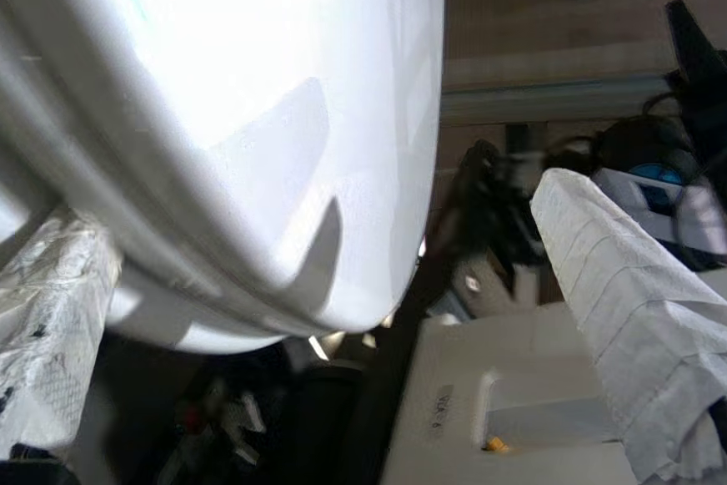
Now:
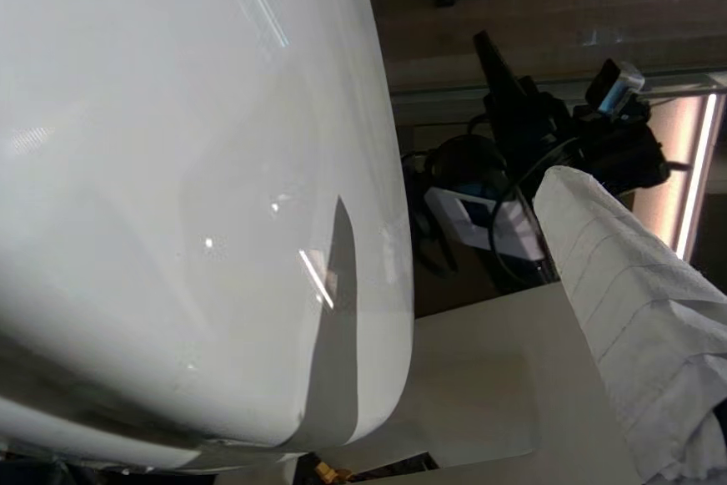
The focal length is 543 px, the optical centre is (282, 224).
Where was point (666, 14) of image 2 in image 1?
out of view
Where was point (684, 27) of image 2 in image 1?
out of view
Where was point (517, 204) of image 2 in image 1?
[703, 190]
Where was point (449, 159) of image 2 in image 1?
[622, 141]
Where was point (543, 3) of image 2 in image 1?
out of view
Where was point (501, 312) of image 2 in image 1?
out of view
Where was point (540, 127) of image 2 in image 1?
out of view
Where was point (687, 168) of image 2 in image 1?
out of view
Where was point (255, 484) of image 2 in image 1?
[441, 447]
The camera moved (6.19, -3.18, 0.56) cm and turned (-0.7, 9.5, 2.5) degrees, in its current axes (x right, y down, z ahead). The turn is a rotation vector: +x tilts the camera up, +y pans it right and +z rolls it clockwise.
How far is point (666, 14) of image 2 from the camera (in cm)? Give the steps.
Same point in image 1: out of view, so can't triangulate
Depth ≈ 133.3 cm
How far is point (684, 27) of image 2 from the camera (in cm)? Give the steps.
Same point in image 1: out of view, so can't triangulate
Depth ≈ 133.4 cm
